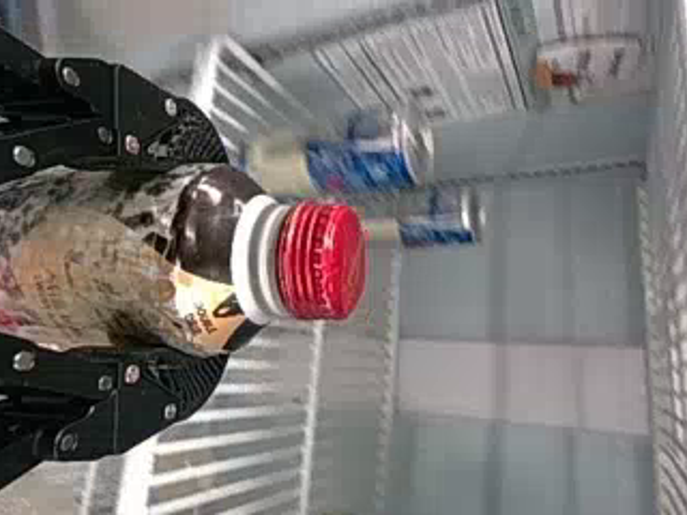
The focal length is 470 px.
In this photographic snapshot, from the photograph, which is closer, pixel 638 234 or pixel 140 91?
pixel 140 91

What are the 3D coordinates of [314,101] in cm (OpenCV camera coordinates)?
(-2.5, -14.1, 42.5)

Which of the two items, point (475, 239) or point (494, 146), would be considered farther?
point (494, 146)

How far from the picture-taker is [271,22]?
335mm

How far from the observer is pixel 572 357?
465 mm

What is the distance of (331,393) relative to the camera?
46.9cm

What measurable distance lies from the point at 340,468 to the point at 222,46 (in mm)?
398

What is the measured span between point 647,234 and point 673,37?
0.810 ft

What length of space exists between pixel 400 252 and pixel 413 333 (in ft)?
0.342

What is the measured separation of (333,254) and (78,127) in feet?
0.229

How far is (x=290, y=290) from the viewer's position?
0.129m

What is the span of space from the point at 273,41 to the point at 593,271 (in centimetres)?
39.4

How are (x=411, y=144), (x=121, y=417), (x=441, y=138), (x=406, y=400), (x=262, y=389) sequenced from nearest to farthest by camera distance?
1. (x=121, y=417)
2. (x=411, y=144)
3. (x=262, y=389)
4. (x=441, y=138)
5. (x=406, y=400)

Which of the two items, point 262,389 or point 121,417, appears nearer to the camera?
point 121,417

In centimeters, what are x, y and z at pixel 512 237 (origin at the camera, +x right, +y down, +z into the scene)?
(20.1, -2.4, 54.1)

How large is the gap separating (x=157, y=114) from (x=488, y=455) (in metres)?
0.494

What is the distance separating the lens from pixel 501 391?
494mm

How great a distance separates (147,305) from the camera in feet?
0.450

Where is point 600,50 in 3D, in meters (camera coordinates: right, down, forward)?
(0.180, -0.145, 0.310)

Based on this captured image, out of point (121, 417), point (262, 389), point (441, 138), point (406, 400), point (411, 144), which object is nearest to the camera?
point (121, 417)

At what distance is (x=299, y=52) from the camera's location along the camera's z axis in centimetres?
36.1

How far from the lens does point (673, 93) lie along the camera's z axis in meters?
0.261

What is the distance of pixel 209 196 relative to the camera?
13.5cm
